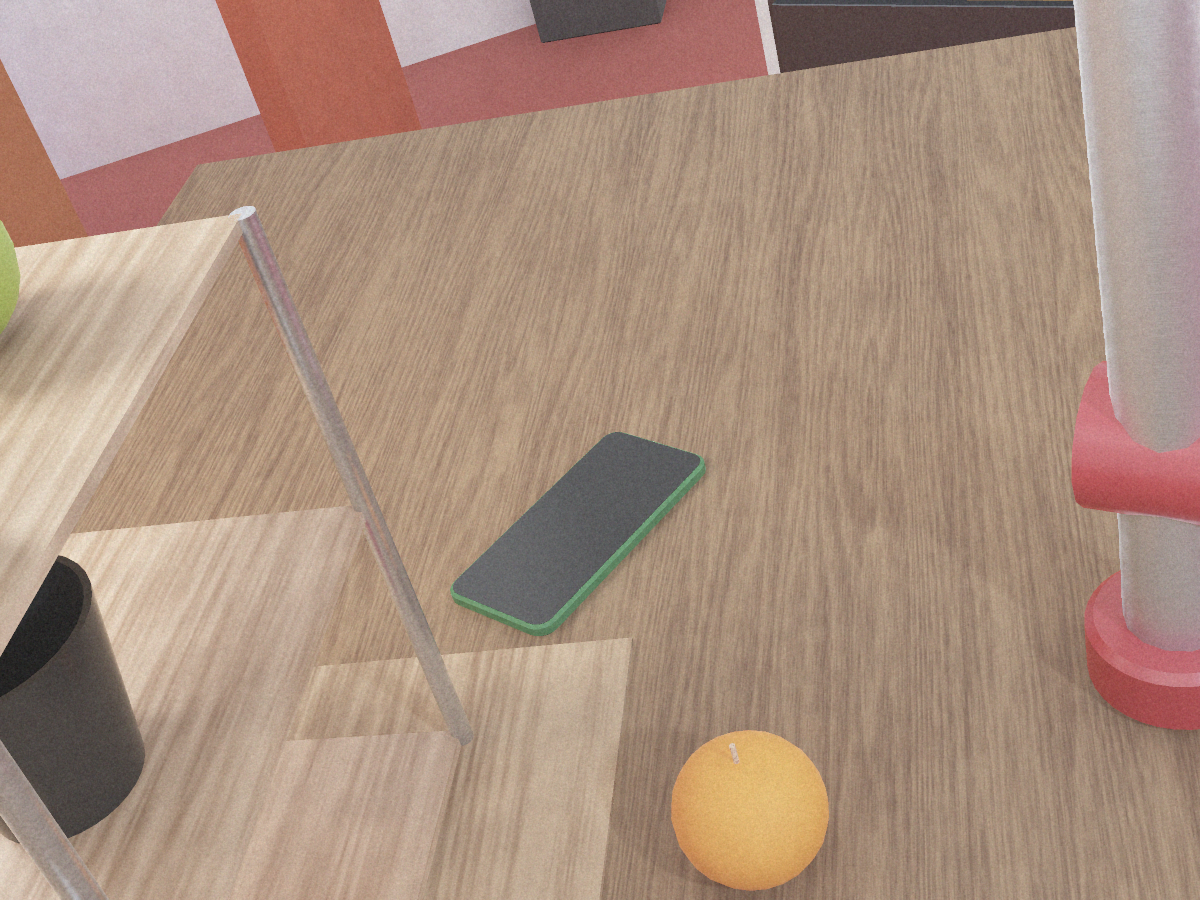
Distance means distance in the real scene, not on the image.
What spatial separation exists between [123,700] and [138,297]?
0.15 meters

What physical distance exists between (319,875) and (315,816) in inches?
1.43

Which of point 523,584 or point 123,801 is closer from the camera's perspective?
point 123,801

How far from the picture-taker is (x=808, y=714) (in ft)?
2.46

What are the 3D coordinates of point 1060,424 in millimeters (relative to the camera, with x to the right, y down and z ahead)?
(252, -14, 871)

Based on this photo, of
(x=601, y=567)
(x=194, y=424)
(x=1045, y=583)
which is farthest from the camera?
(x=194, y=424)

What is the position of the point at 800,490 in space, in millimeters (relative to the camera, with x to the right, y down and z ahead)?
(111, 22, 878)

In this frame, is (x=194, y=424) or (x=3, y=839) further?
(x=194, y=424)

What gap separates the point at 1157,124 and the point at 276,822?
19.88 inches

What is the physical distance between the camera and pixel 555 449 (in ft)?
3.15

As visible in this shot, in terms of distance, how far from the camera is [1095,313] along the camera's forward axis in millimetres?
942

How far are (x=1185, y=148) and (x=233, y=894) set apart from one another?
518mm

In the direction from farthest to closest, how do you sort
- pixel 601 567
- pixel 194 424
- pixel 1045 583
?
1. pixel 194 424
2. pixel 601 567
3. pixel 1045 583

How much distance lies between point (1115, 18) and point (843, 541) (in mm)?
388

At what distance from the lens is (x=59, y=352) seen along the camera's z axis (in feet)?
1.82

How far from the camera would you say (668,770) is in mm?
743

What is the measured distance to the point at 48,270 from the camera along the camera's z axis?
609 mm

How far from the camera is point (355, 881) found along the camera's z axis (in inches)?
28.50

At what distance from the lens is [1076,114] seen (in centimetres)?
113.0

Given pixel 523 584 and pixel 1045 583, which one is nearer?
pixel 1045 583

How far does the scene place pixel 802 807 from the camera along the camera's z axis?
649 mm

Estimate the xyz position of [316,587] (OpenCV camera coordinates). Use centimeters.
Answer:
(-11.7, 5.7, 65.8)

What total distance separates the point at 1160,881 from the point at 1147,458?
17.1cm
